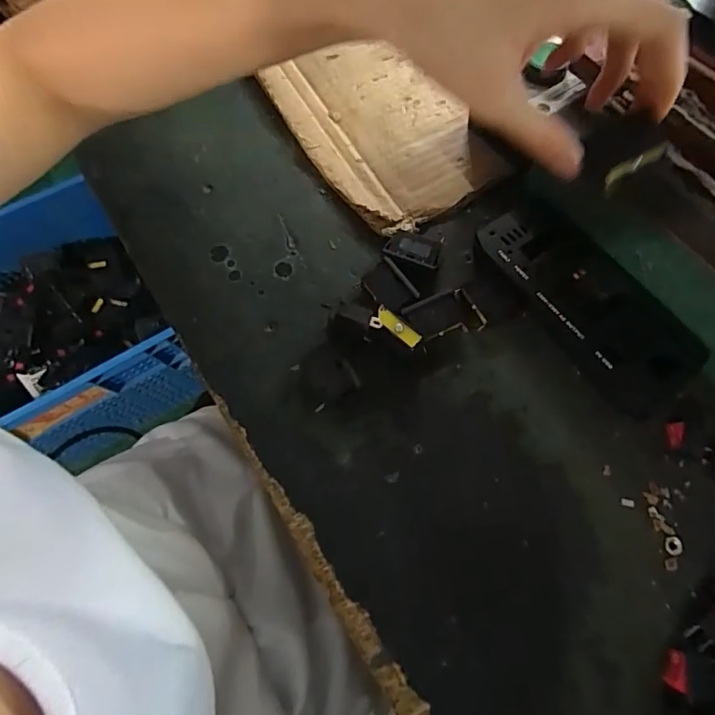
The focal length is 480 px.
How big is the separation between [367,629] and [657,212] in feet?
0.857

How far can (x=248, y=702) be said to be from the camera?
319mm

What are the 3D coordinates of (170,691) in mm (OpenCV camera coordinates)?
(-74, 133, 222)

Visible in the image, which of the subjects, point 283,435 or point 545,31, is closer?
point 545,31

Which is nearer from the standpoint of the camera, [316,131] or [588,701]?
[588,701]

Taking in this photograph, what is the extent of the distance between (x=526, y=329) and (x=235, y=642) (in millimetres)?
263

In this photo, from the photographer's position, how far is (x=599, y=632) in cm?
23.4

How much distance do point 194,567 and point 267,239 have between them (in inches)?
8.28

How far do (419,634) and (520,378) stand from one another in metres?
0.140

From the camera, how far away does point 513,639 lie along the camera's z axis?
0.782ft

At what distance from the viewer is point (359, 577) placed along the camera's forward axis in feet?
0.833

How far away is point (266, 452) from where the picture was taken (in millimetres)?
279

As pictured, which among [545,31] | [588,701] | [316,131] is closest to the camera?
[545,31]

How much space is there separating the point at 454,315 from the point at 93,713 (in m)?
0.231

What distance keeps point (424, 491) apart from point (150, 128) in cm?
31.6

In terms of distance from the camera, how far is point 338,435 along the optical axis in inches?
10.90

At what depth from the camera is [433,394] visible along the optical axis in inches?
11.03

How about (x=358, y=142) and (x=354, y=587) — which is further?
(x=358, y=142)

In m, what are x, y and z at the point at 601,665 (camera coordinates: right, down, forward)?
(0.115, 0.142, 0.229)

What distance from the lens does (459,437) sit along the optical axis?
27.2 centimetres

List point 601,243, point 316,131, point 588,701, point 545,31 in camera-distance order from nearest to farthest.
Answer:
point 545,31
point 588,701
point 601,243
point 316,131

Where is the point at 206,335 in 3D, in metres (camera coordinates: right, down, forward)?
(-0.088, -0.016, 0.297)

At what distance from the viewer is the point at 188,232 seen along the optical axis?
324 mm
